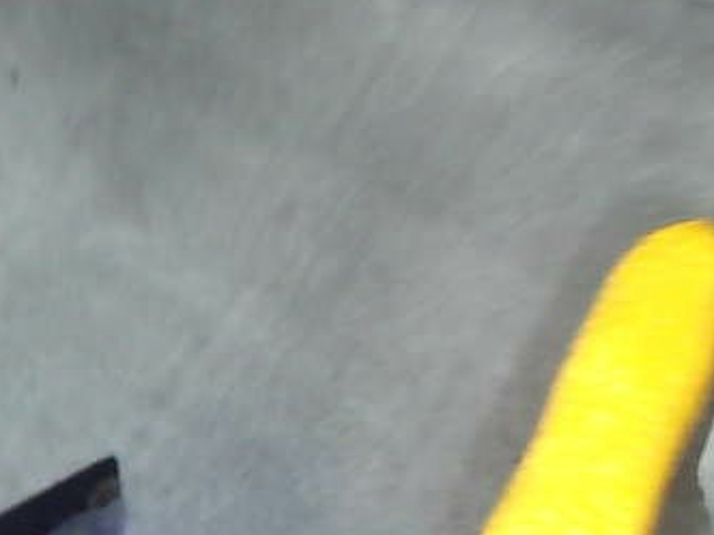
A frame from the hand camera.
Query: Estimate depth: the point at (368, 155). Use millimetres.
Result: 324 millimetres
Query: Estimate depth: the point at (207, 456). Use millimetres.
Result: 312 millimetres
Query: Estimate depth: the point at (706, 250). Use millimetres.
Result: 264 millimetres
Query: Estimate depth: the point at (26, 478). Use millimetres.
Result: 333 millimetres
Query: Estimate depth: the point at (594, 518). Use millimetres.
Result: 247 millimetres
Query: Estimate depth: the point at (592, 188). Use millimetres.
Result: 293 millimetres
